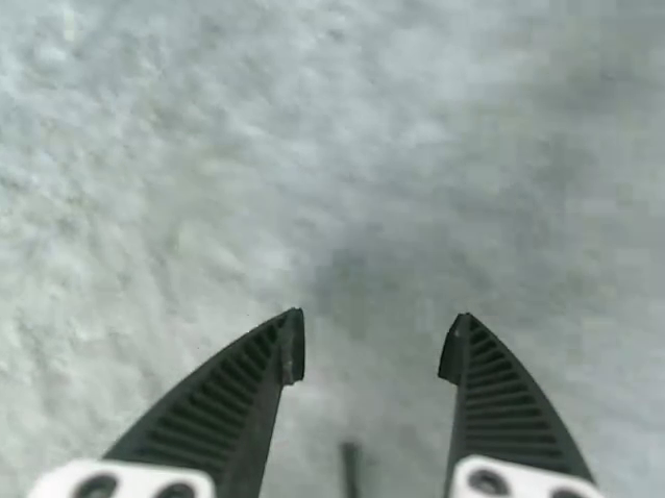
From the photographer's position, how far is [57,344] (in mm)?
131

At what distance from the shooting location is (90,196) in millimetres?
121

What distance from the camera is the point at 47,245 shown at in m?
0.124

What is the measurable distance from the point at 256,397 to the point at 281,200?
53mm

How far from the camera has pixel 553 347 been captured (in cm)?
14.2

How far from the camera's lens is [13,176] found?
0.389 ft

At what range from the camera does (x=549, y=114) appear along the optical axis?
12.3cm

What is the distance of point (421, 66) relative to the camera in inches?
4.62

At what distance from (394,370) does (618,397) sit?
0.075 metres

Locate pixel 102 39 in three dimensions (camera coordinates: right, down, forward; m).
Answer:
(-0.053, -0.049, 0.111)

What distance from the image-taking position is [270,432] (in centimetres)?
10.1

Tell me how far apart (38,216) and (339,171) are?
0.255 feet

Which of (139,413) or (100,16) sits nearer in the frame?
(100,16)

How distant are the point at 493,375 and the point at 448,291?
0.130ft

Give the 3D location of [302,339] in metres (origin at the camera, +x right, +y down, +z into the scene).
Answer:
(-0.007, 0.023, 0.119)

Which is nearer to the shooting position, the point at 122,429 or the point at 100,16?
the point at 100,16

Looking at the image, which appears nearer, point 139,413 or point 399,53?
point 399,53

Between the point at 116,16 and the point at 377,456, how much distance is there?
0.142 m

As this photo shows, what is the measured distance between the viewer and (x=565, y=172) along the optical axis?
0.127 meters

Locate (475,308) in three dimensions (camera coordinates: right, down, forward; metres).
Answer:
(0.042, 0.018, 0.138)

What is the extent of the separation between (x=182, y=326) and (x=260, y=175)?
4.8 cm
